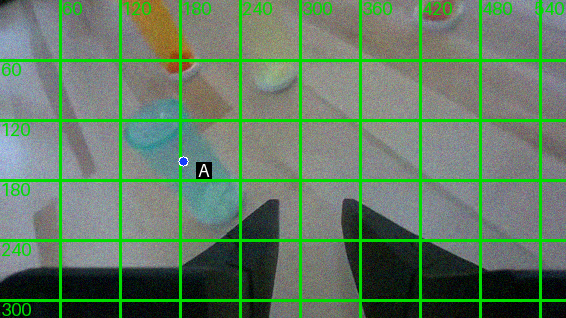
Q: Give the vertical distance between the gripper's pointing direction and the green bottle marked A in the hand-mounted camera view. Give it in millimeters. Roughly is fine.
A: Approximately 19 mm up.
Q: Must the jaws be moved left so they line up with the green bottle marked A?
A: Yes
